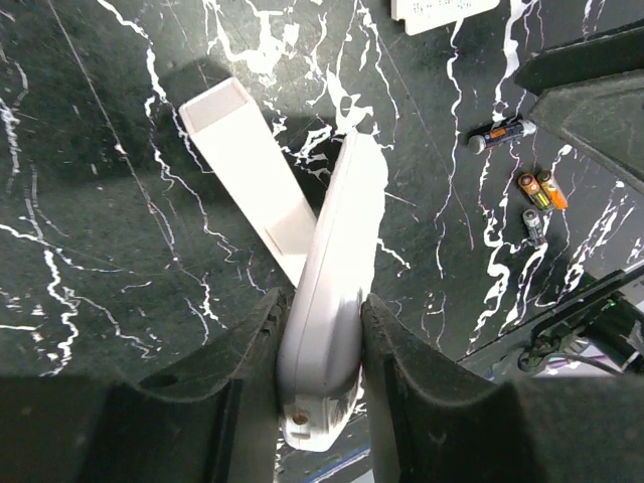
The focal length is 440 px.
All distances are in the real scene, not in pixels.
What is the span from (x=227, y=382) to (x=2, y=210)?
139 millimetres

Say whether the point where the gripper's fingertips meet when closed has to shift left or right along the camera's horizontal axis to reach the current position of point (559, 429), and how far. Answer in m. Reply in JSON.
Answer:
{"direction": "right", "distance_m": 0.017}

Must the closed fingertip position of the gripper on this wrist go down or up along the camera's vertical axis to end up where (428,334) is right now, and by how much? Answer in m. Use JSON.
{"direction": "down", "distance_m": 0.057}

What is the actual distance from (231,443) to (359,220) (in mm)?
101

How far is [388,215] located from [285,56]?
11.2cm

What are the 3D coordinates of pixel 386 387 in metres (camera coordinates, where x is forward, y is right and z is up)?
(0.075, 0.011, -0.025)

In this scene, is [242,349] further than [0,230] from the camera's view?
No

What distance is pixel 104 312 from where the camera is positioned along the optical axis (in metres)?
0.205

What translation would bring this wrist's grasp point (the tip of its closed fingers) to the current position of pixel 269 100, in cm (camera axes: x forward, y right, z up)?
(3.2, -2.2, 7.8)

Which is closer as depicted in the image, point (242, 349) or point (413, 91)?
point (242, 349)

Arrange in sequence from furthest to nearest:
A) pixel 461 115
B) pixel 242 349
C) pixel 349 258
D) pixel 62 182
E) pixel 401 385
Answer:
pixel 461 115 > pixel 62 182 > pixel 349 258 > pixel 242 349 > pixel 401 385

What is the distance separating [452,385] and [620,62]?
0.165 meters

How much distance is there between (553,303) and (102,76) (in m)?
0.435

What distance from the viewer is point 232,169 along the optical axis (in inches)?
6.26

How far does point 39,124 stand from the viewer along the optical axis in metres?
0.150

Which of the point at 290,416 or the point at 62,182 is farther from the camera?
the point at 62,182

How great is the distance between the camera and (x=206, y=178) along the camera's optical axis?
0.620ft

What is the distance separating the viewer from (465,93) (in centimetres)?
22.5

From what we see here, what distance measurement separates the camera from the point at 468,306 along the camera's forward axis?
35.7 cm

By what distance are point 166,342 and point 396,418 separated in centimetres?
19.8

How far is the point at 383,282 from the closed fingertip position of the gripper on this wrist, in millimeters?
144

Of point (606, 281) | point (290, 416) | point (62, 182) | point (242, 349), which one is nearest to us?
point (242, 349)

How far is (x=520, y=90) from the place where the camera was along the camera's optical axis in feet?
0.792

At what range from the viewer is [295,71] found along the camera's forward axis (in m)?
0.179

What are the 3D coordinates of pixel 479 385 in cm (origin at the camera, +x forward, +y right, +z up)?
(7.1, 2.6, -2.4)

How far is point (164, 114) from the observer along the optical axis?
0.166m

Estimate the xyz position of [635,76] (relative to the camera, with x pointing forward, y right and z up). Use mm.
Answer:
(139, 103, 54)
